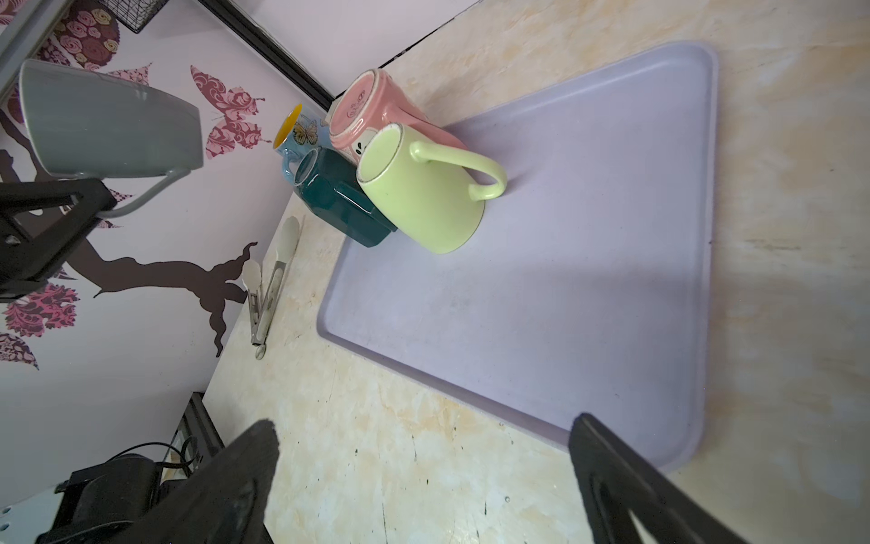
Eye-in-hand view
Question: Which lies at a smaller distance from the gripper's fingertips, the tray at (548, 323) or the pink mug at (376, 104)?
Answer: the tray

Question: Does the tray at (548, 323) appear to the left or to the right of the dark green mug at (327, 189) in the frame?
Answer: right

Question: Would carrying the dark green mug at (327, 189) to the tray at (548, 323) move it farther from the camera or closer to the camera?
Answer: closer

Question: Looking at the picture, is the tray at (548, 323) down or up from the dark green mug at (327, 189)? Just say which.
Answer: down

